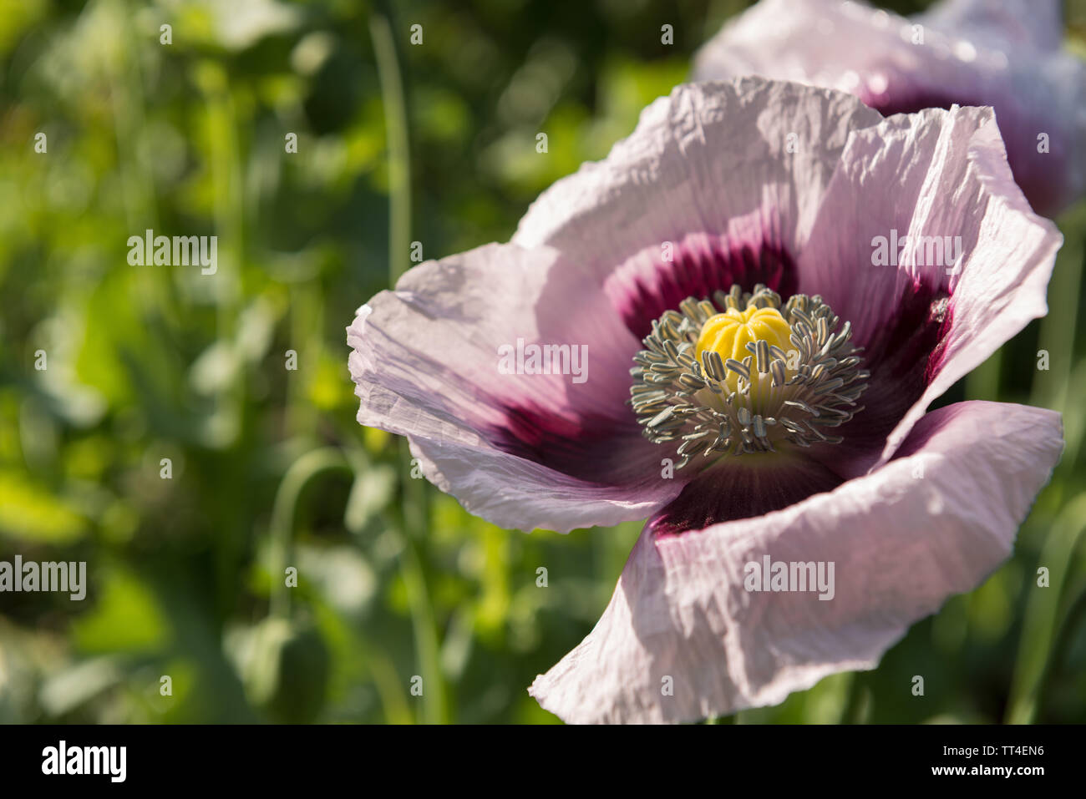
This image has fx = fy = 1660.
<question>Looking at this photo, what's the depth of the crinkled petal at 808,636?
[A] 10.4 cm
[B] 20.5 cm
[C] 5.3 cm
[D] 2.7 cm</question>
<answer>B</answer>
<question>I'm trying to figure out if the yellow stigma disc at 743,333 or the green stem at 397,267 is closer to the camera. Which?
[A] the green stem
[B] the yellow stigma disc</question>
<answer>B</answer>
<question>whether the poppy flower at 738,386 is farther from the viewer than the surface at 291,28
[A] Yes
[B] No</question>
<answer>B</answer>
